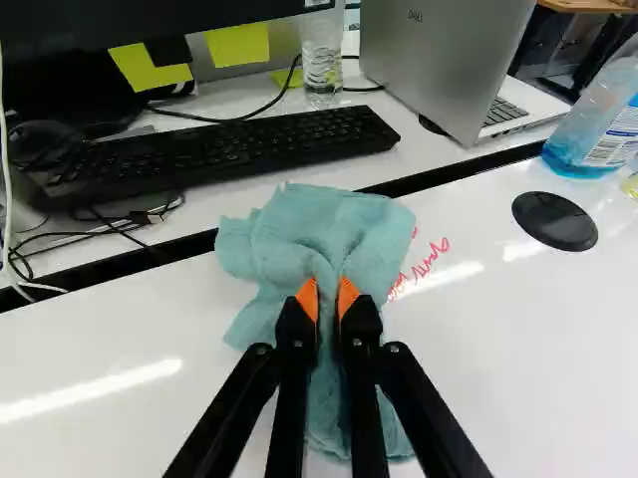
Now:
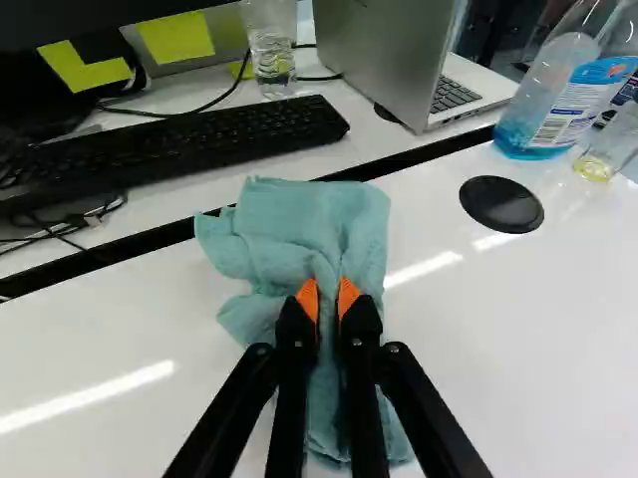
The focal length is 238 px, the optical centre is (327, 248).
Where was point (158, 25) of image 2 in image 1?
[224, 33]
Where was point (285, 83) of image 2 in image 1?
[332, 93]
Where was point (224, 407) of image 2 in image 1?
on the gripper
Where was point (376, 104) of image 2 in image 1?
[421, 115]
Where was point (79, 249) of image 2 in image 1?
[140, 245]
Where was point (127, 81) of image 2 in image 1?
[176, 85]
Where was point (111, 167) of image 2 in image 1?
[172, 168]
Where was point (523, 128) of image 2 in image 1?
[576, 147]
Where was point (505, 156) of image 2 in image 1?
[554, 173]
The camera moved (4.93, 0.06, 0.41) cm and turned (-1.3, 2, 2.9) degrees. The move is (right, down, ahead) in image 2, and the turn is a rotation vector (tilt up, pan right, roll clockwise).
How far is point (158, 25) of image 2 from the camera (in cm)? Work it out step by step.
In image 1: (224, 33)
Lens distortion: too large to triangulate
Depth ≈ 26.6 cm
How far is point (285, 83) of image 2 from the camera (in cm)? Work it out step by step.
In image 1: (332, 93)
Lens distortion: small
With the camera's turn undone = (332, 93) rotated by (1.3, -2, -2.9) degrees = (316, 85)
Shift in x = 316 - 285 = 31 px
Pixels from centre = 316 - 327 = -11 px
Depth = (focal length × move right - pixels from centre × move ahead) / shift = (238 × 4.93 - (-11) × 0.41) / 31 = (1173.34 - (-4.51)) / 31 = 1177.85 / 31 = 38.0 cm
